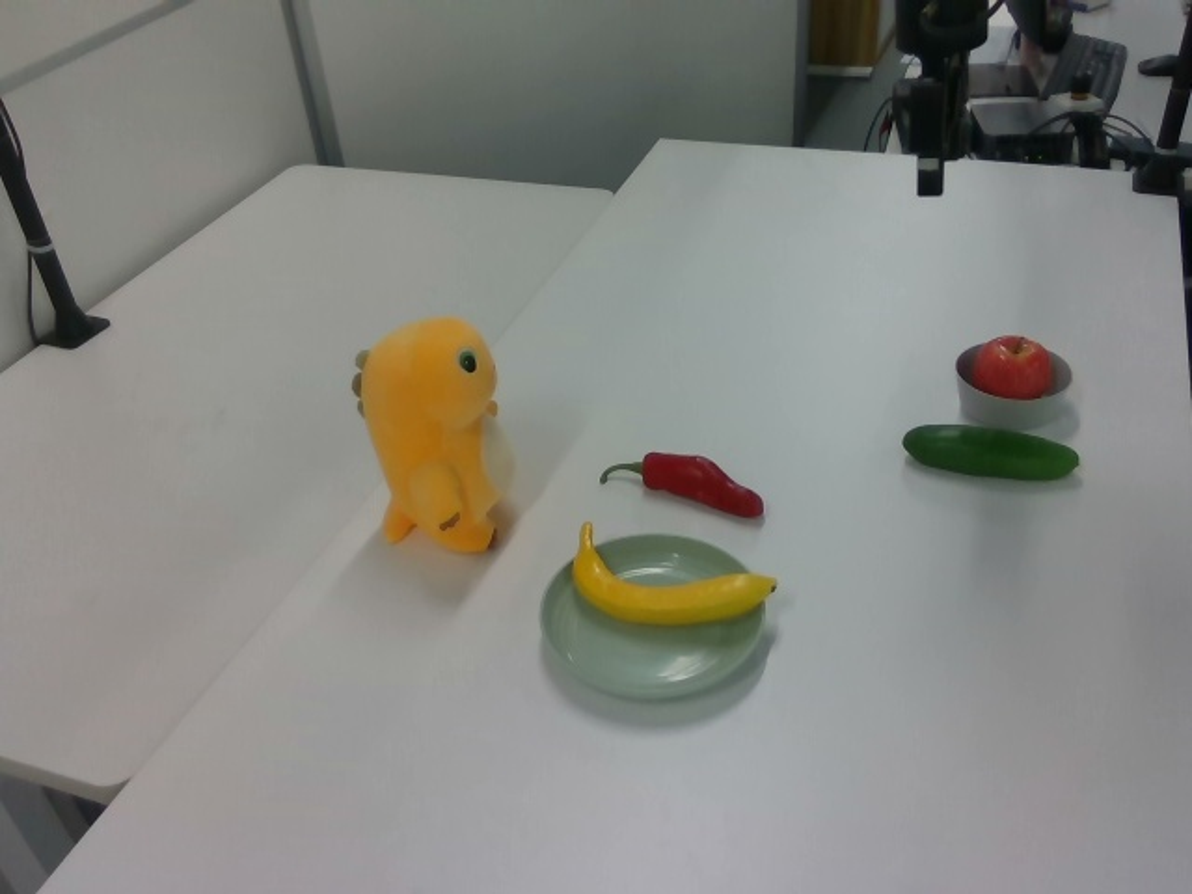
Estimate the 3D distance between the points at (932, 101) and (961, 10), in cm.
7.4
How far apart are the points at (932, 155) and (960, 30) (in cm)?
9.9
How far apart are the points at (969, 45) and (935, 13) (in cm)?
3.9
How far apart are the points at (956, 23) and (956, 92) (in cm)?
5.8
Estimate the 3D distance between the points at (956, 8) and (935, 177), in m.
0.135
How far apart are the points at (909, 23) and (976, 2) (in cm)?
5.3
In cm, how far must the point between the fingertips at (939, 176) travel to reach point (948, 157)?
4.3
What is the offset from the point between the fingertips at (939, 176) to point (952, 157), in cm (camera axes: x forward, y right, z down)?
2.9, 2.1, -2.4
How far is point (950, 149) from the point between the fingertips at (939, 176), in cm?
4.4
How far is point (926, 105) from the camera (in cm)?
92.5
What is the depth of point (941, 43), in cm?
92.6
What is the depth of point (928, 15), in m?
0.919
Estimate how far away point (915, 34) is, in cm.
93.3
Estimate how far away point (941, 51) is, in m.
0.929
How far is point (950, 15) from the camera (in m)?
0.913
